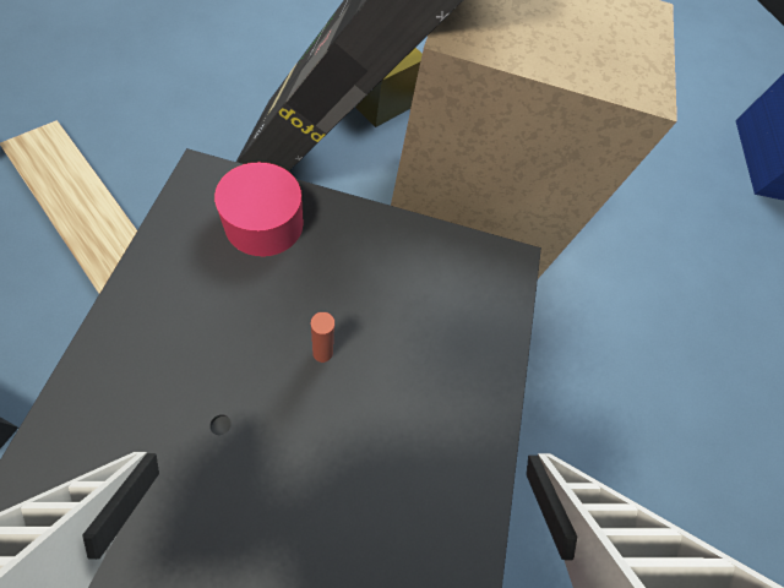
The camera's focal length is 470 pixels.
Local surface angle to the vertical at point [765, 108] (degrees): 0
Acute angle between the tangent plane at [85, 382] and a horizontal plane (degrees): 0
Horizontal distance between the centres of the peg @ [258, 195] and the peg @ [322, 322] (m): 0.062
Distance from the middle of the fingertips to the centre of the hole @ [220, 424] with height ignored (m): 0.044
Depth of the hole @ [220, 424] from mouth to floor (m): 0.003
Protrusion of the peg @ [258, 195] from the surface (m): 0.019
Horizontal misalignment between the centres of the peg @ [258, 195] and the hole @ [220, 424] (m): 0.083
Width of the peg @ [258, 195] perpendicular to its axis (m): 0.032
